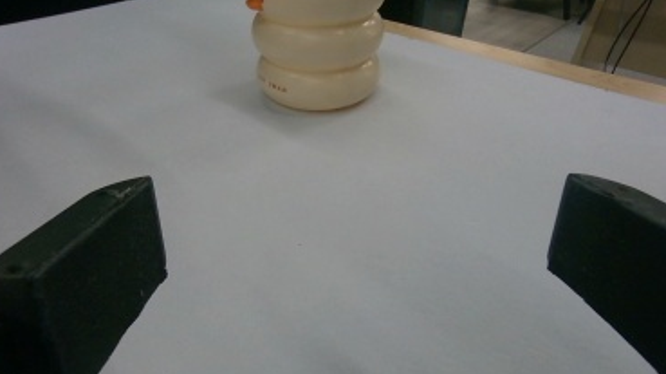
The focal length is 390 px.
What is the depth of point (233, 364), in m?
0.154
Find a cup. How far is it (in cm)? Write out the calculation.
Location: (320, 42)
Endpoints: (255, 46), (378, 46)
Size in the image = 378 - 255 = 123 px
Real size: about 9.1 cm
Distance from the camera = focal length * real size / size in the image = 390 * 9.1 / 123 = 28.9 cm
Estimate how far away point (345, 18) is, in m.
0.266
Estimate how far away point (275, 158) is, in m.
0.263
